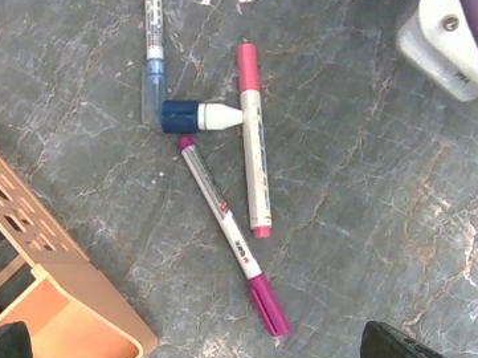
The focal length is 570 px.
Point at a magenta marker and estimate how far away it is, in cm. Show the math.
Pixel: (277, 325)
Endpoints: (183, 137), (282, 335)
Span in pixels = sqrt((282 - 183)**2 + (335 - 137)**2) = 221 px
Physical span ~ 14.0 cm
Depth = focal length * physical span / span in pixels = 570 * 14.0 / 221 = 36.1 cm
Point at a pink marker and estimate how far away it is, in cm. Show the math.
Pixel: (245, 55)
Endpoints: (245, 42), (262, 238)
Span in pixels = sqrt((262 - 245)**2 + (238 - 42)**2) = 197 px
Physical span ~ 12.4 cm
Depth = focal length * physical span / span in pixels = 570 * 12.4 / 197 = 35.9 cm
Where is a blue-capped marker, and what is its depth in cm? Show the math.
Pixel: (187, 117)
Endpoints: (160, 115), (241, 121)
Span in pixels = sqrt((241 - 160)**2 + (121 - 115)**2) = 81 px
Physical span ~ 5.1 cm
Depth = focal length * physical span / span in pixels = 570 * 5.1 / 81 = 35.9 cm
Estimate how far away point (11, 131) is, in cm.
39.3
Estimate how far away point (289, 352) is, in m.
0.365
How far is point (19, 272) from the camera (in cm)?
39.5
